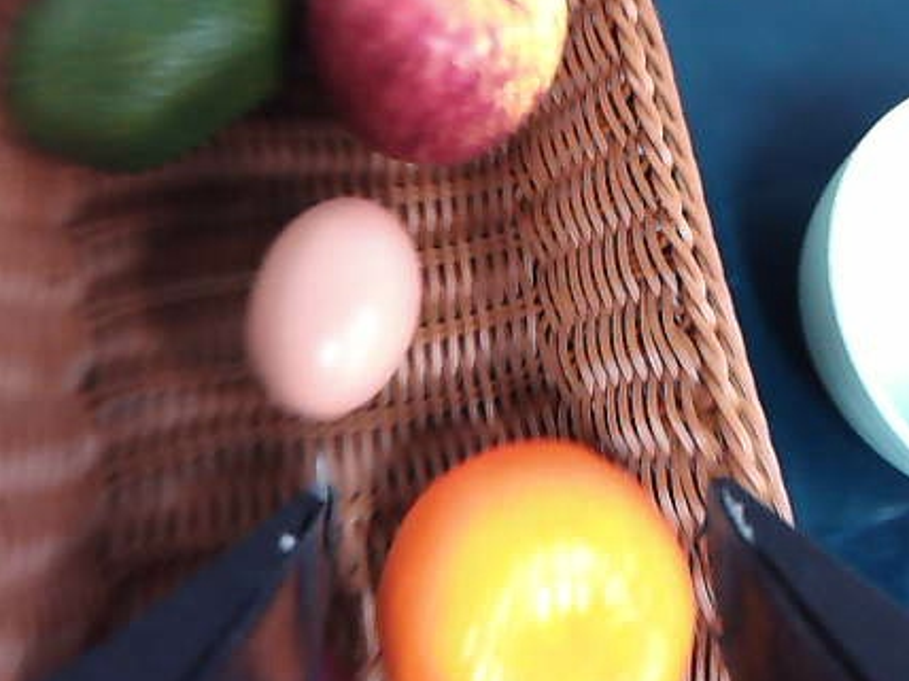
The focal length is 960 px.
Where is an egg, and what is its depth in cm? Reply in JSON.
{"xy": [336, 306], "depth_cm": 24.5}
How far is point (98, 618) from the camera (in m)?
0.24
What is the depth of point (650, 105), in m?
0.27
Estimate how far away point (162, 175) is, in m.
0.28
